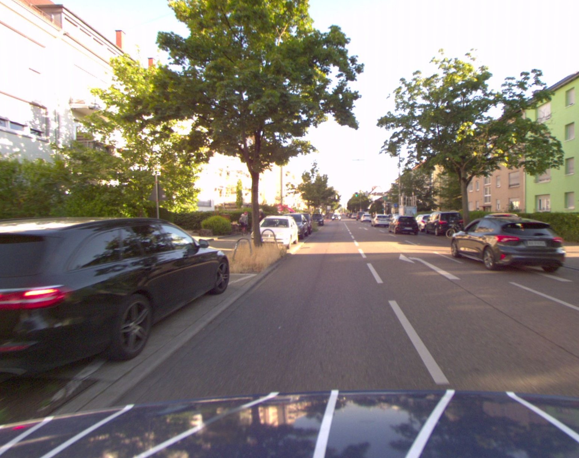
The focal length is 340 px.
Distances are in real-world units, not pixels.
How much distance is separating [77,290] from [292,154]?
10.6 meters

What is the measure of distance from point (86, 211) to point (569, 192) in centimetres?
3239

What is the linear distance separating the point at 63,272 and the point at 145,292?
93cm

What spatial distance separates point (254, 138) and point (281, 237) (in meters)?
4.38

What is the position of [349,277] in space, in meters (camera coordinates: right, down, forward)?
(1.59, 1.24, 8.64)

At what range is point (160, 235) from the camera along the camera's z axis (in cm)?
518

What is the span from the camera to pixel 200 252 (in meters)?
5.63

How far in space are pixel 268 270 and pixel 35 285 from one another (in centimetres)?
755

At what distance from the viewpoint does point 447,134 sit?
21.9 metres

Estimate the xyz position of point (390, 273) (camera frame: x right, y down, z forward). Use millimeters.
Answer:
(2705, 1163, 8702)

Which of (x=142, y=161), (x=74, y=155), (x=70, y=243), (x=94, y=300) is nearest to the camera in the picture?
(x=94, y=300)

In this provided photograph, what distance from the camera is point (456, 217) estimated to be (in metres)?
21.9

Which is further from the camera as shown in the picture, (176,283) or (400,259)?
(400,259)

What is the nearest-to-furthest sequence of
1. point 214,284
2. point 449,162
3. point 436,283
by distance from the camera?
1. point 214,284
2. point 436,283
3. point 449,162

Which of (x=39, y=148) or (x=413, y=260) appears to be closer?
(x=413, y=260)

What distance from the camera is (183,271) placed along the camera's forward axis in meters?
5.21

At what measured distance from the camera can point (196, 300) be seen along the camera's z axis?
570cm

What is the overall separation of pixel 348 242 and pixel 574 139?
21.2m

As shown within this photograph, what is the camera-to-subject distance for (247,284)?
8.32 m

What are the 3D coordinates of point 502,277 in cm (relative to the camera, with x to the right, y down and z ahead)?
(515, 118, 762)

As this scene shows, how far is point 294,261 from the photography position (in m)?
12.4

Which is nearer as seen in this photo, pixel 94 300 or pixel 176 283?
pixel 94 300

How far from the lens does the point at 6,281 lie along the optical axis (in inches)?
121
